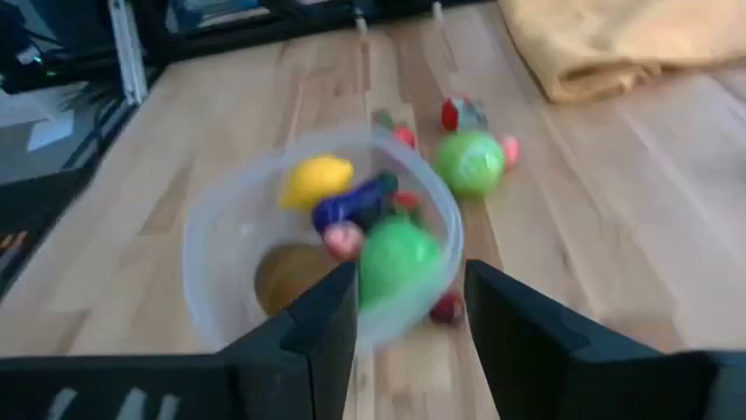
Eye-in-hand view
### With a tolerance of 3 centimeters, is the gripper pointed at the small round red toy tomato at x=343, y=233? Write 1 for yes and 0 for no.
0

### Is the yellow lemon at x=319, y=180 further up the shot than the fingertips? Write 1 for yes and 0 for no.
1

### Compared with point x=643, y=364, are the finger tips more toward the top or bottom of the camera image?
top

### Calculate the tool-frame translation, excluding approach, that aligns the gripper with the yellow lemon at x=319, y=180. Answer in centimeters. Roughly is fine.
left: 6 centimeters, down: 2 centimeters

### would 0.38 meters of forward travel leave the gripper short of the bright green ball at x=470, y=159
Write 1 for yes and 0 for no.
0

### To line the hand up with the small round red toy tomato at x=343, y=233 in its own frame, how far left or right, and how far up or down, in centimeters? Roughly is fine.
left: 3 centimeters, down: 4 centimeters

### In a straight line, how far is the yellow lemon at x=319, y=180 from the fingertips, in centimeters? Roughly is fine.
18 centimeters

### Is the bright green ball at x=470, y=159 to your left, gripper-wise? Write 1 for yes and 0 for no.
0

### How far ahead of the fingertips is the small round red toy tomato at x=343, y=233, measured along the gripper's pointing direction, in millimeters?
113 millimeters

